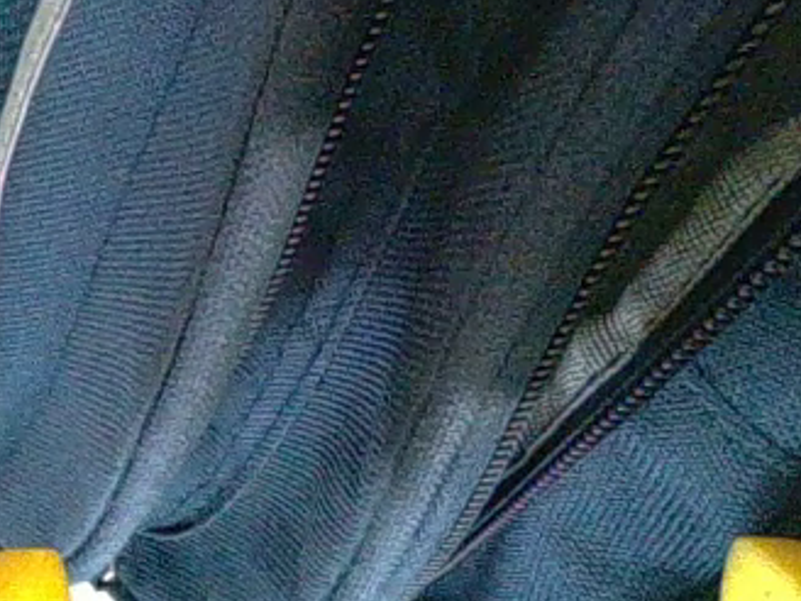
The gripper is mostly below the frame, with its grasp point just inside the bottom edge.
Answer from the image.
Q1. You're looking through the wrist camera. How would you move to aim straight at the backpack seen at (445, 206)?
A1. Right 1 cm; up 3 cm

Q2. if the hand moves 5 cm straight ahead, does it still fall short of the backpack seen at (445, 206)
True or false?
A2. False

